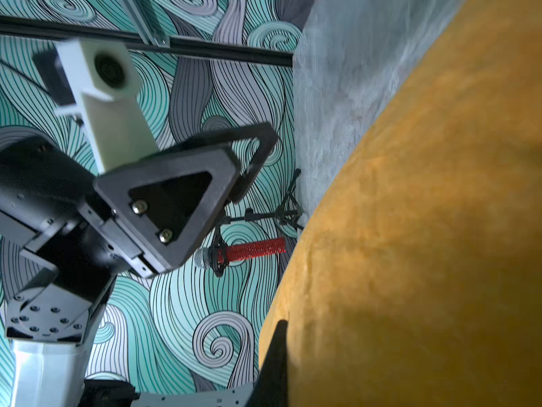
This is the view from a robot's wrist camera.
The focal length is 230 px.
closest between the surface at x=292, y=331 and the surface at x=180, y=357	surface at x=292, y=331
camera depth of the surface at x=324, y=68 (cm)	42
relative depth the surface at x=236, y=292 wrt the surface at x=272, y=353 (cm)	64
